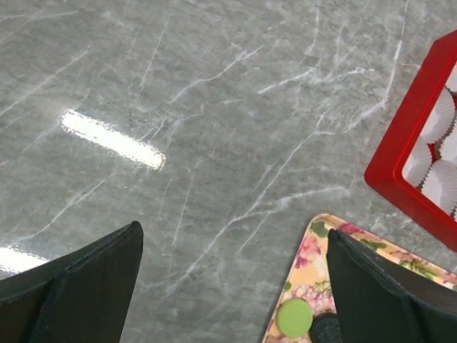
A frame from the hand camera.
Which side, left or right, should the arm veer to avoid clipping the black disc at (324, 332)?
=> left
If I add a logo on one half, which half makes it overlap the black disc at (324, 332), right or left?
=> right
